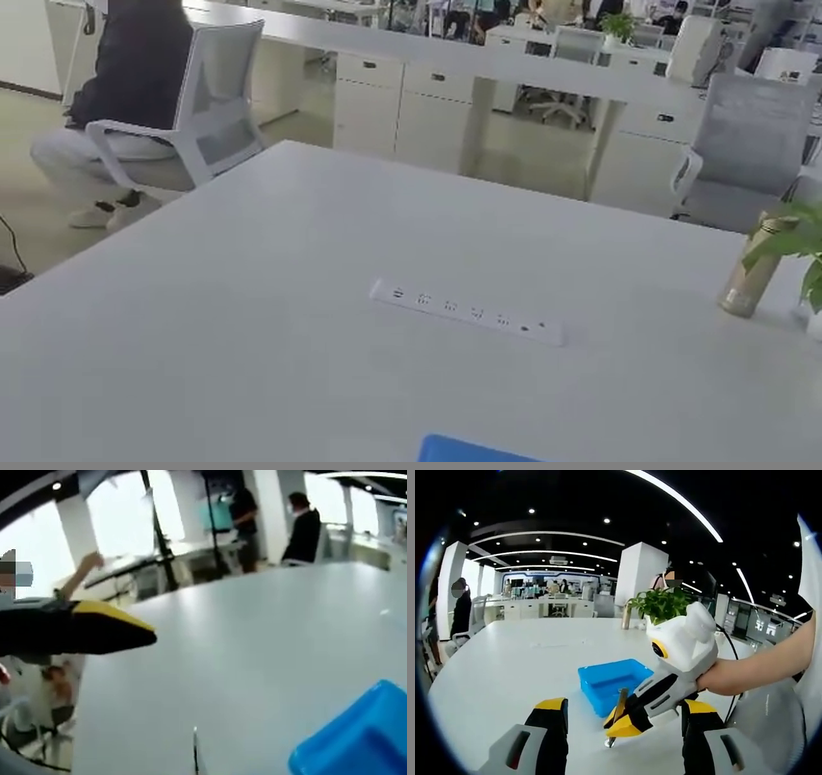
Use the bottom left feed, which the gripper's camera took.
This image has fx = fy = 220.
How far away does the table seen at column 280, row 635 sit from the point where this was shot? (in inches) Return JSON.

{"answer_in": 13}

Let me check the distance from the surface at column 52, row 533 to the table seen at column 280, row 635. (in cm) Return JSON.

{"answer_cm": 430}

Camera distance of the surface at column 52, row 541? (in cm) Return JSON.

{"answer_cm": 314}

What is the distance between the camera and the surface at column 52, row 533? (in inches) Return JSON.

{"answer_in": 122}

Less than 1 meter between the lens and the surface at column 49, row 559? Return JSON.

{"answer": false}

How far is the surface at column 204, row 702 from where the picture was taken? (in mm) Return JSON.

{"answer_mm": 229}

